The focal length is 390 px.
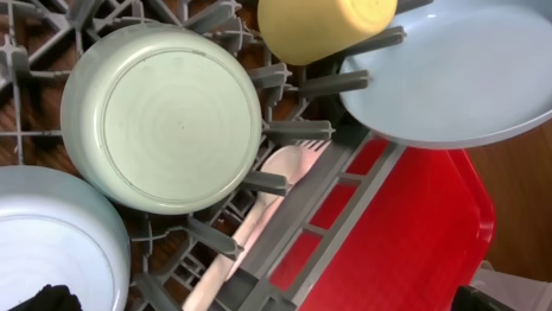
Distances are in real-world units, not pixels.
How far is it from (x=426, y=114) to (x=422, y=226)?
0.728ft

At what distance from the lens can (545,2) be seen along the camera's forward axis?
1.011 feet

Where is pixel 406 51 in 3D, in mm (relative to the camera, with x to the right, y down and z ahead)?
(121, -96, 363)

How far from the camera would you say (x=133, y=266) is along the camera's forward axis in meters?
0.281

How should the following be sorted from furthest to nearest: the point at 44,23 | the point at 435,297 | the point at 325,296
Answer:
the point at 435,297 → the point at 325,296 → the point at 44,23

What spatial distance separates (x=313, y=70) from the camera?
1.164ft

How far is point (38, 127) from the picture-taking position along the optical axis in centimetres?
25.0

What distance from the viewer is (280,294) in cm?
26.0

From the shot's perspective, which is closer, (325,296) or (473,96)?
(473,96)

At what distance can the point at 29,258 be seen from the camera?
17.0 cm

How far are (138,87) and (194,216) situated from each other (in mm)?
143

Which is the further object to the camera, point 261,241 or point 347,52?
point 347,52

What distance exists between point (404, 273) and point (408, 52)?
0.847 ft

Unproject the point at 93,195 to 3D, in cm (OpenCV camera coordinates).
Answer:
(-10.0, 2.2, 20.7)

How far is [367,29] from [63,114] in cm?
19.5

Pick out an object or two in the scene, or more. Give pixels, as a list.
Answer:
- cutlery (285, 166)

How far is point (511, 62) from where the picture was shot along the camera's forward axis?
304mm

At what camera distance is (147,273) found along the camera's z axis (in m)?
0.280
